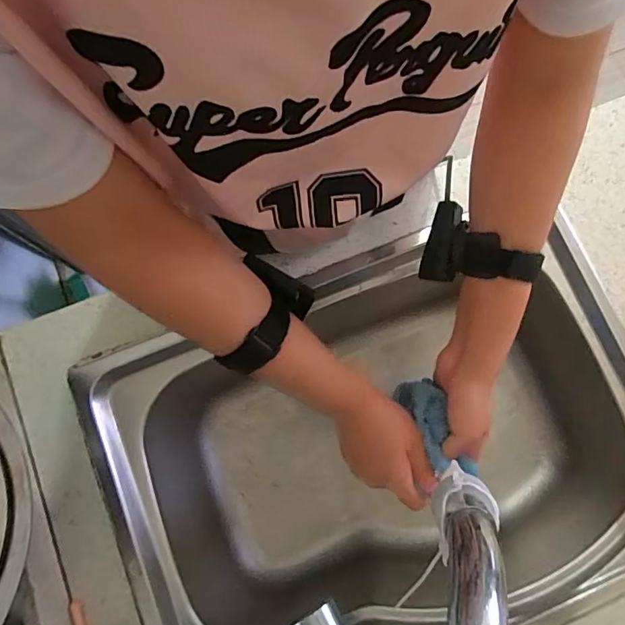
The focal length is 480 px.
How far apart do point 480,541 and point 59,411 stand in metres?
0.481

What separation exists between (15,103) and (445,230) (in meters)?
0.306

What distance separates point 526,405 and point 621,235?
0.270 meters

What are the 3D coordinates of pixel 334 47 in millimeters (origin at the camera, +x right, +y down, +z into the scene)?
(11, -112, 209)

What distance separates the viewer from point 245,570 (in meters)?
0.619

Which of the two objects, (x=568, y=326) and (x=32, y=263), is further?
(x=32, y=263)

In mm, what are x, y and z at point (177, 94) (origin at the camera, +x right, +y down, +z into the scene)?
(-58, -96, 226)

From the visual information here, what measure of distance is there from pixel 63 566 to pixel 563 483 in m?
0.588

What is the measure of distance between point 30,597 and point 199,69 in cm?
48.6

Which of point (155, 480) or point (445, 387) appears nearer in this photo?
point (445, 387)

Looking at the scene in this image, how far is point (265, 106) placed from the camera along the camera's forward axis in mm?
238

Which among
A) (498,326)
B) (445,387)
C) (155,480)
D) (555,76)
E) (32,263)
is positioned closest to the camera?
(555,76)

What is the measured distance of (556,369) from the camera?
2.108 ft

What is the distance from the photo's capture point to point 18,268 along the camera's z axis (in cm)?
122.9

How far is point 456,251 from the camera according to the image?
399 mm

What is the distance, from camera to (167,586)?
1.628 feet

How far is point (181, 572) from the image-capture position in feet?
1.676

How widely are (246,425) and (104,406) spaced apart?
0.691 ft

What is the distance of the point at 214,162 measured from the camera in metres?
0.283

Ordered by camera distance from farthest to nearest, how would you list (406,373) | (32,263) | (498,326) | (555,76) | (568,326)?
(32,263), (406,373), (568,326), (498,326), (555,76)

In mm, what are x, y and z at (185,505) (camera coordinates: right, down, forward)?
(-146, 229, 582)

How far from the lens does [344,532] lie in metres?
0.653
